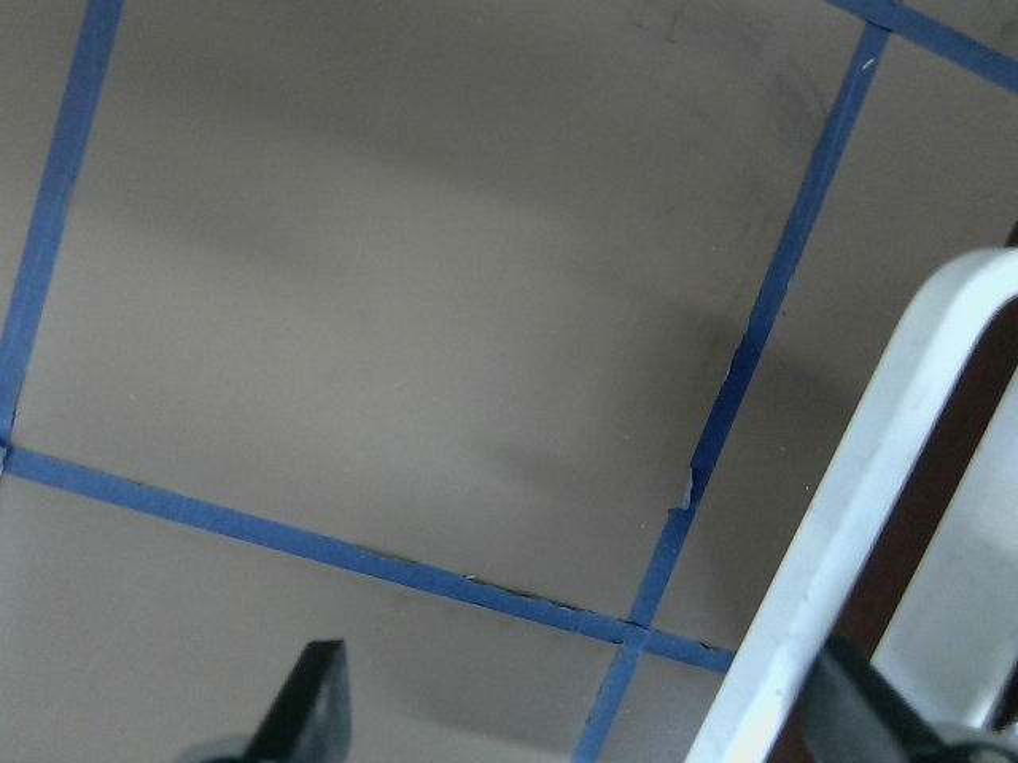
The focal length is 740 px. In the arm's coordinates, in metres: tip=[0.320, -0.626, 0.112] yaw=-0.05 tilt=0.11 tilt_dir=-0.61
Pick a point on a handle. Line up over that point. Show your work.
Handle: at (858, 525)
Spot straight below the gripper: (515, 493)
Error right in the image ~ 0.050 m
Error up in the image ~ 0.035 m, after correcting for the viewing angle (in raw pixels, the point is below the landing spot)
Image right, in the arm's axes = (cos(yaw), sin(yaw)) = (cos(-0.05), sin(-0.05)) = (0.999, -0.050)
Image up, in the arm's axes = (-sin(yaw), cos(yaw)) = (0.050, 0.999)
Move = error right * image right + error up * image up = 0.050 * (0.999, -0.050) + 0.035 * (0.050, 0.999) = (0.052, 0.032) m
Target = tip + move = (0.320, -0.626) + (0.052, 0.032) = (0.372, -0.594) m
Length of the move = sqrt(0.052**2 + 0.032**2) = 0.061 m
Lined up before moving (within 0.02 m)? 0.061 >= 0.02, so no
